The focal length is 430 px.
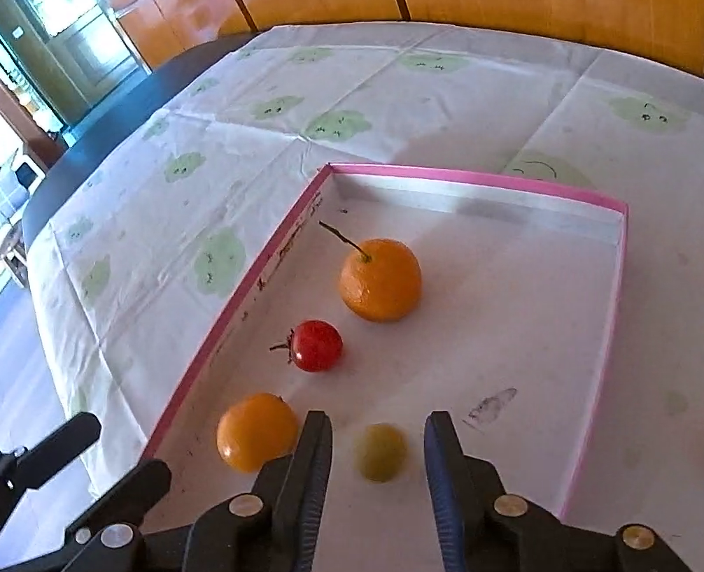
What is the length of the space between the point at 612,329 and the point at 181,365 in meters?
0.24

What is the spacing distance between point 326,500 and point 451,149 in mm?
234

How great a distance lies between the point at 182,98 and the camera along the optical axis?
572 mm

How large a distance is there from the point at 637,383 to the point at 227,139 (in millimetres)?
414

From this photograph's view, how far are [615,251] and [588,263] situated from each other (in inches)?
0.68

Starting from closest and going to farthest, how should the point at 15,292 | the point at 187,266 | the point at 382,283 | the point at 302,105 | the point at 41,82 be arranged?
the point at 382,283 < the point at 187,266 < the point at 302,105 < the point at 15,292 < the point at 41,82

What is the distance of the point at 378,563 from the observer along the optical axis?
0.15 m

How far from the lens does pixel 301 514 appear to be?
0.07 m

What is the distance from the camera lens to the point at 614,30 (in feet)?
1.00

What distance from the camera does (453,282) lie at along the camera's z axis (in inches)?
8.61

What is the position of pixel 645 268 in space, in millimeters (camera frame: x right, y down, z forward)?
(153, -11, 188)

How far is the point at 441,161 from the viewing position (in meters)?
0.28

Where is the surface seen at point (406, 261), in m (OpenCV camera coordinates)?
(0.026, -0.012, 0.202)

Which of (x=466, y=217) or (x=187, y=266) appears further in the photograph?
(x=187, y=266)

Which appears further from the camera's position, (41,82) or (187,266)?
(41,82)

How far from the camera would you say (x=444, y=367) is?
0.19 metres

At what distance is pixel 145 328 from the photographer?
291 mm

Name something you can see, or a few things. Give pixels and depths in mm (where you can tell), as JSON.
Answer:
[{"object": "red tomato", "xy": [318, 346], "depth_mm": 202}, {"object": "pink-rimmed tray", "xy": [605, 325]}, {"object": "stem", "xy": [343, 238]}, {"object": "small blurred yellow-green fruit", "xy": [380, 452], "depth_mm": 174}]
